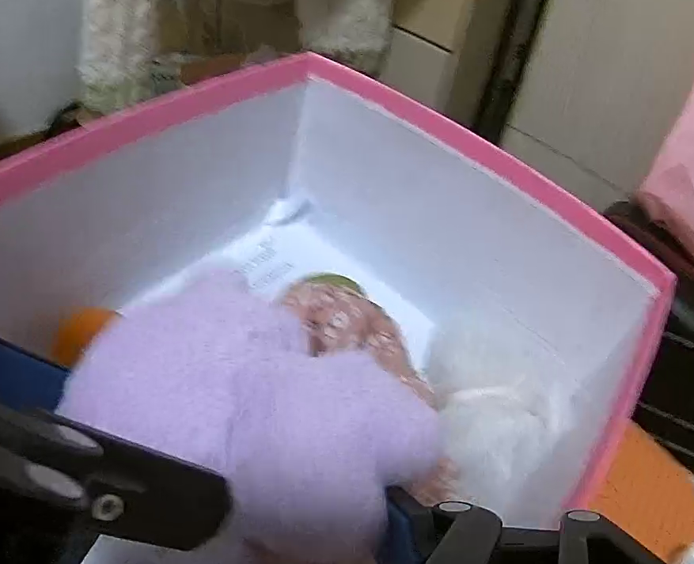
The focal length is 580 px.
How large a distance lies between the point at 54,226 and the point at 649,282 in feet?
0.807

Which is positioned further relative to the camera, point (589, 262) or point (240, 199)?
point (240, 199)

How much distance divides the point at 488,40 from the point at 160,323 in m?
1.096

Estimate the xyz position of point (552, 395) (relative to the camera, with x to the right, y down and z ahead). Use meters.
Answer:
(0.093, 0.048, 0.250)

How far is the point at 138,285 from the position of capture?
275mm

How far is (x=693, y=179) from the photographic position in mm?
665

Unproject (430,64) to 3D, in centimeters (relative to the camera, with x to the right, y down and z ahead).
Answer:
(17.4, -42.1, 109.2)

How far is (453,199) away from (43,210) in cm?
18.3

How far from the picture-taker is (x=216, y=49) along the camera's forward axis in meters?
1.321

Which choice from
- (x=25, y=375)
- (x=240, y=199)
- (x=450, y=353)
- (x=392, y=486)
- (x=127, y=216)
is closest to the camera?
(x=392, y=486)

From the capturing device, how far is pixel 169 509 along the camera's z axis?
9.5 cm

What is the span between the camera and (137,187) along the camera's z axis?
0.783ft

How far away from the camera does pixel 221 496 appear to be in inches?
4.09

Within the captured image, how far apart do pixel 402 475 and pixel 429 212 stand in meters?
0.189

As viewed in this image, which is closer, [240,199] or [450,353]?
[450,353]

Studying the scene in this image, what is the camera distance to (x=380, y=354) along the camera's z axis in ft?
0.758

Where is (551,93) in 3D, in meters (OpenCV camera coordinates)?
(0.333, -0.298, 0.867)

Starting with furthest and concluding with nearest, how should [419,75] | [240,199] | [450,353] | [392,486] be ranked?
1. [419,75]
2. [240,199]
3. [450,353]
4. [392,486]

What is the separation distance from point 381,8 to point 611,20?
17.83 inches

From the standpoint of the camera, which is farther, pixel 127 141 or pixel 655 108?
pixel 655 108

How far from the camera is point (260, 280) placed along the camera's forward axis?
316 mm

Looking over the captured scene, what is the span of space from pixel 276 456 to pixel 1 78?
142.8 centimetres

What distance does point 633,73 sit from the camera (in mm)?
767
